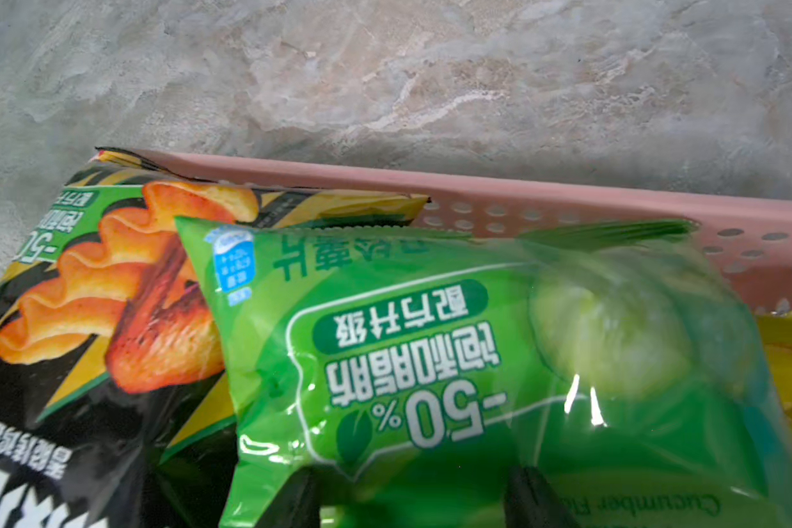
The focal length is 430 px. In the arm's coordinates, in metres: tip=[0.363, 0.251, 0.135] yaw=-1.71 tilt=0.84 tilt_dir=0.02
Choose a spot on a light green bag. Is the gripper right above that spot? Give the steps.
Light green bag: pixel (445, 374)
Going straight down, the gripper lands at: (409, 494)
Error right in the picture ≈ 0.010 m
Error up in the picture ≈ 0.023 m
Picture right, in the arm's axes = (cos(yaw), sin(yaw)) = (cos(-1.71), sin(-1.71)) = (-0.139, -0.990)
Picture up, in the arm's axes = (-sin(yaw), cos(yaw)) = (0.990, -0.139)
Move = error right × picture right + error up × picture up = 0.010 × (-0.139, -0.990) + 0.023 × (0.990, -0.139) = (0.021, -0.013) m
Target = tip + move = (0.363, 0.251) + (0.021, -0.013) = (0.384, 0.238) m
Distance to move = √(0.021² + (-0.013)²) = 0.025 m
Lined up (within 0.02 m)? 0.025 ≥ 0.02, so no
